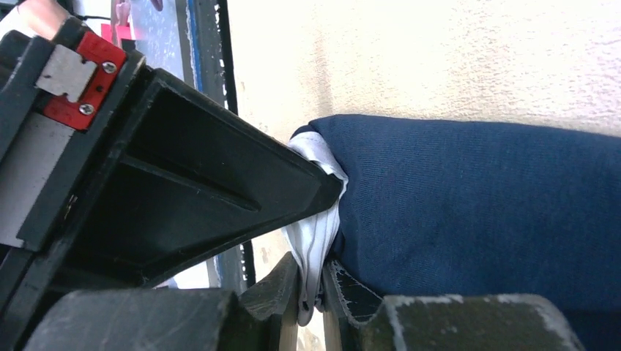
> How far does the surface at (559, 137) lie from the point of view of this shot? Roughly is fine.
~7 cm
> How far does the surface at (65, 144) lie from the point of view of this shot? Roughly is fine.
~7 cm
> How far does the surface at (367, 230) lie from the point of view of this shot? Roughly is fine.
~12 cm
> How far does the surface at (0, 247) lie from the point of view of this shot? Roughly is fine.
~7 cm
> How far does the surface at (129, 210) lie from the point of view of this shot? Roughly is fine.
~9 cm
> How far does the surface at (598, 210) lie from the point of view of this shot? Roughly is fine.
~6 cm
